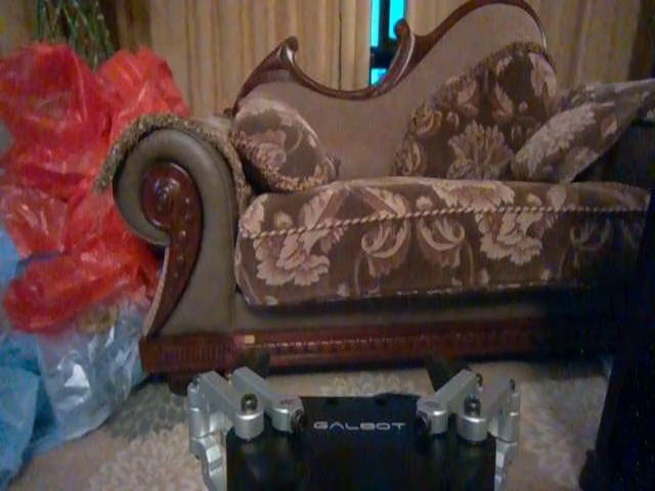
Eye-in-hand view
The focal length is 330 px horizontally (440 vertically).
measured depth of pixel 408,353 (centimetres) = 103.3
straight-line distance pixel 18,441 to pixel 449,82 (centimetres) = 179.5
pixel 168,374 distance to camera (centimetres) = 100.6
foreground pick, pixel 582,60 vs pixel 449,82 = pixel 449,82
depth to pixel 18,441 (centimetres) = 76.7
